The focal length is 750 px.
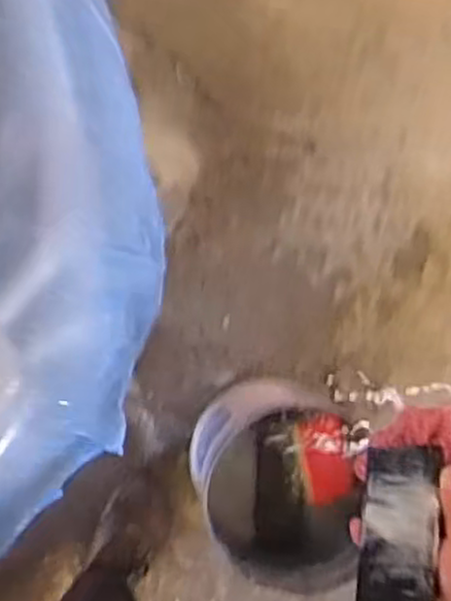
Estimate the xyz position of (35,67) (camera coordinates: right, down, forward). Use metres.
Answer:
(-0.146, -0.177, 0.581)

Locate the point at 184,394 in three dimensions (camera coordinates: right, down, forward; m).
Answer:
(-0.076, 0.174, 1.373)

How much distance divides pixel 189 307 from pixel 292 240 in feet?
0.724

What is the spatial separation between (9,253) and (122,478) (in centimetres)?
89.9

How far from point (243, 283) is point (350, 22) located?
495 mm

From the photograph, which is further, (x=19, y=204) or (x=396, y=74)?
(x=396, y=74)

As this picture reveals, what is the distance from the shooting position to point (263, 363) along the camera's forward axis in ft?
4.526

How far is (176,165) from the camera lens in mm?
1367

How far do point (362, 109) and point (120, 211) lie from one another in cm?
87.5

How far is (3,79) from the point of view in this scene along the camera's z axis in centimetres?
55.2

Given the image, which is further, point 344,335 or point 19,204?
point 344,335

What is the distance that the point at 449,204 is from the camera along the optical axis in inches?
57.73

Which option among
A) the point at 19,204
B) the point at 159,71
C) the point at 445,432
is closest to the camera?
the point at 19,204

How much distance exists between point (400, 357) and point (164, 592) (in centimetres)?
60.8

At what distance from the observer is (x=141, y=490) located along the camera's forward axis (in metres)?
1.300

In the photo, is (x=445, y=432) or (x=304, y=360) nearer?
(x=445, y=432)

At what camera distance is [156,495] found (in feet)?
4.462

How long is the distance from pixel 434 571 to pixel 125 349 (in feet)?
1.056

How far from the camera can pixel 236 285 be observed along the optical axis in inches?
54.15

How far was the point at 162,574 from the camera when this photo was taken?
4.449ft

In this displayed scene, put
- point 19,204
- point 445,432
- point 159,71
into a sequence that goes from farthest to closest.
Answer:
1. point 159,71
2. point 445,432
3. point 19,204

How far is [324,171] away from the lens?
1.401 metres

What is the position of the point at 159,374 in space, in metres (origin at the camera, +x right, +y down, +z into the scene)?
(-0.121, 0.137, 1.375)
